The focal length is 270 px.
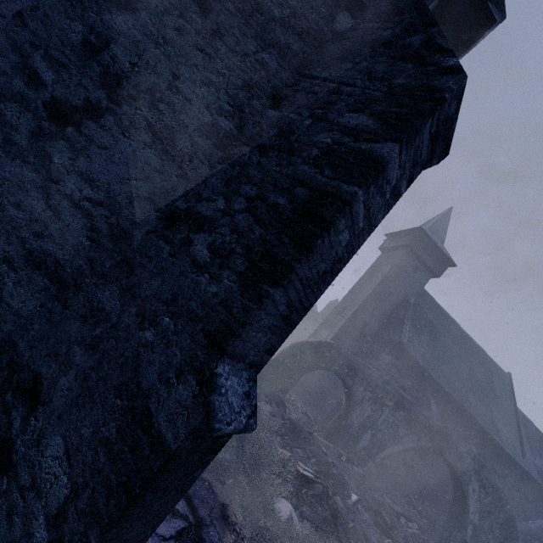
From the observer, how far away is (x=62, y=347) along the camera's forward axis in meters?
2.04

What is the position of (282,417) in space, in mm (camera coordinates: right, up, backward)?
(410, -5243, -9727)

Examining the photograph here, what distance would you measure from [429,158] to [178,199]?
2228 millimetres

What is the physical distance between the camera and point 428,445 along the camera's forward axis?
13.2m

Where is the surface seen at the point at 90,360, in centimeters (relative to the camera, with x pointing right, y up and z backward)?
(-128, -62, -191)

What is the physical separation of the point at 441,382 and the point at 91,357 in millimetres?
21093

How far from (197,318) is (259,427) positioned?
23.3 feet

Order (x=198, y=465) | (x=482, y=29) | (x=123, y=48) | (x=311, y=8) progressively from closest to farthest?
(x=198, y=465) → (x=123, y=48) → (x=311, y=8) → (x=482, y=29)

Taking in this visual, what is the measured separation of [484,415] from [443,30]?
79.0 feet

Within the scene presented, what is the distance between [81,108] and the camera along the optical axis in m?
2.38

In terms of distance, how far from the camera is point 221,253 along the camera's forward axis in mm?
1999

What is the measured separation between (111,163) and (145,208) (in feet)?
1.59

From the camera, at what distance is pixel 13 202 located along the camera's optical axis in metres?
2.28

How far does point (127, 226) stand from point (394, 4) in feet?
11.0

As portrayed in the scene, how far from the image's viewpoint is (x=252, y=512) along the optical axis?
450cm

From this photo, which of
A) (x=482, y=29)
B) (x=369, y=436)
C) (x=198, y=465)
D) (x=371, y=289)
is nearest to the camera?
(x=198, y=465)

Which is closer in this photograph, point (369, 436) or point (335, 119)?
point (335, 119)

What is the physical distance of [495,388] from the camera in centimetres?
2177

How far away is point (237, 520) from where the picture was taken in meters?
3.83

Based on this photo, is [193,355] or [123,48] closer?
[193,355]

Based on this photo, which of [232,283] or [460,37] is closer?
[232,283]

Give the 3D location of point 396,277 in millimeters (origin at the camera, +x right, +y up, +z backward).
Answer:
(9413, -415, -20422)

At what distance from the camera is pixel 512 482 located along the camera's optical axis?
19016mm
